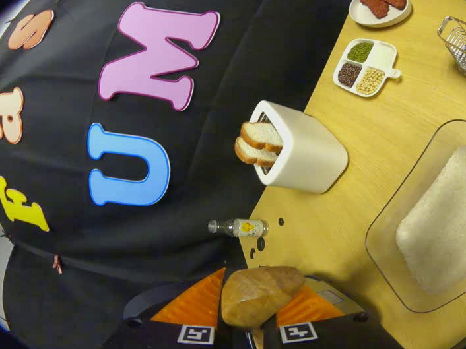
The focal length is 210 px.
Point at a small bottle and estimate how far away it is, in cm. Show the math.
Position in the image: (237, 227)
Edge pixels: (208, 227), (267, 227)
Size in pixels = 267 − 208 = 59 px
Actual size ≈ 18.4 cm
Depth = focal length × actual size ÷ size in pixels = 210 × 18.4 ÷ 59 = 65.5 cm
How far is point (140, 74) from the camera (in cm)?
47.8
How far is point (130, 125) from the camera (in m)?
0.549
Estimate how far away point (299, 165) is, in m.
0.379
